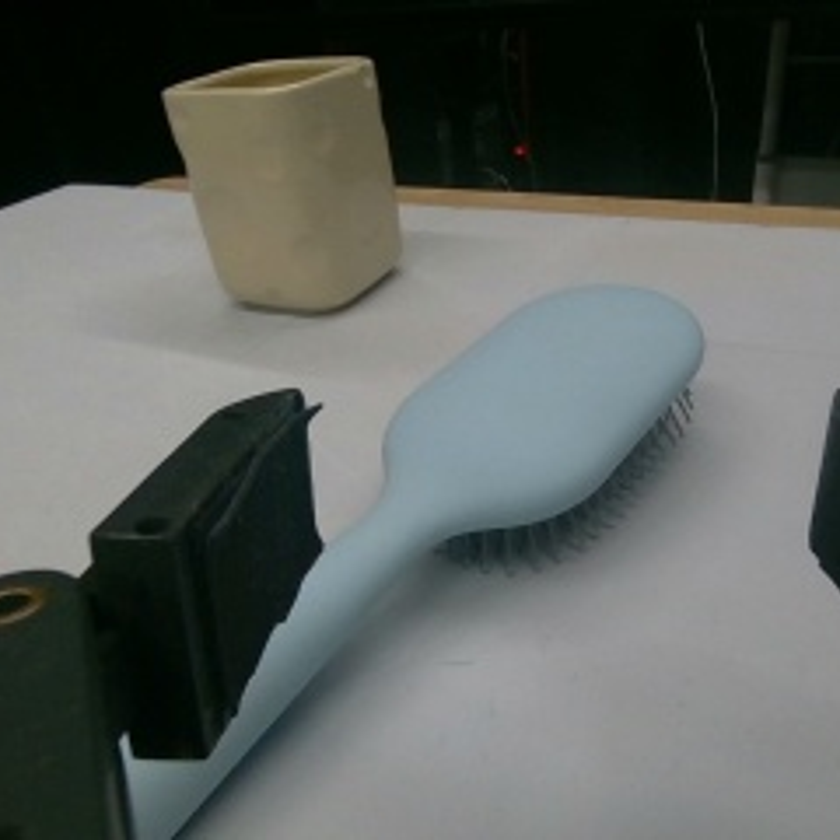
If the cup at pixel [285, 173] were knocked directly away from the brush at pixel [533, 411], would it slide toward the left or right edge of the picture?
Left.

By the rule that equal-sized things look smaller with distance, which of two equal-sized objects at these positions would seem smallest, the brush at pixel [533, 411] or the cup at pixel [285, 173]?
The cup.

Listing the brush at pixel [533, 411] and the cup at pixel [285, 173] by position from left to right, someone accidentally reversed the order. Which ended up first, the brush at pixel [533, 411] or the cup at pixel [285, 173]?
The brush.

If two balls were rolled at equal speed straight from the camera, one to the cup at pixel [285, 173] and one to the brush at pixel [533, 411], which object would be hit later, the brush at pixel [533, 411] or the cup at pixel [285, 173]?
The cup.

